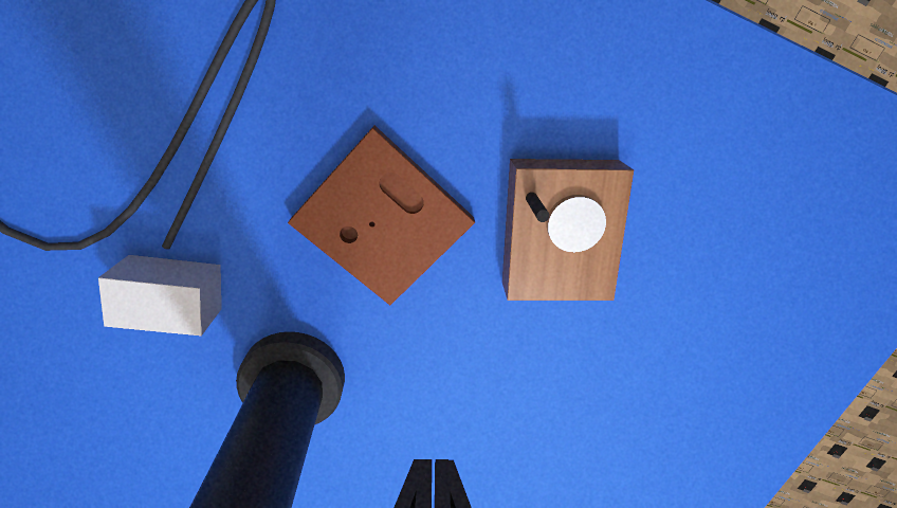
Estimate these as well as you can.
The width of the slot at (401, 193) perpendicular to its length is 1.7cm.
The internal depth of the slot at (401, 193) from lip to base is 0.5cm.
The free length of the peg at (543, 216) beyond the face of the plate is 4.2cm.
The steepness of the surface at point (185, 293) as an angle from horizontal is 0°.
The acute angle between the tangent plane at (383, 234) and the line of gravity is 90°.
